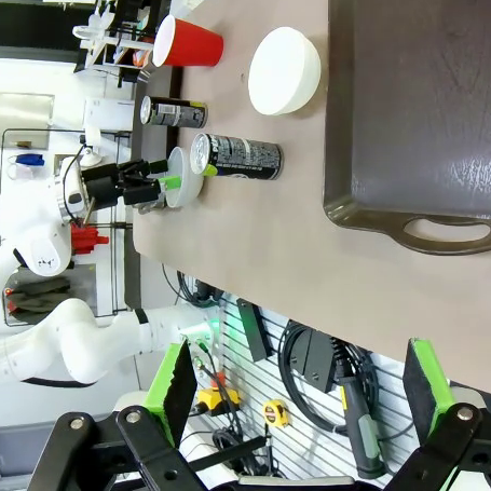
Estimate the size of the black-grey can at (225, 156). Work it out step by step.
True size ~ 12.1 cm
Edge pixels: (191, 152), (281, 164)
Size in pixels = sqrt((281 - 191)**2 + (164 - 152)**2) = 91 px
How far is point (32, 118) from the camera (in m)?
2.934
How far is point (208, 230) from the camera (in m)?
0.694
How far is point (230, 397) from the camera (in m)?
0.922
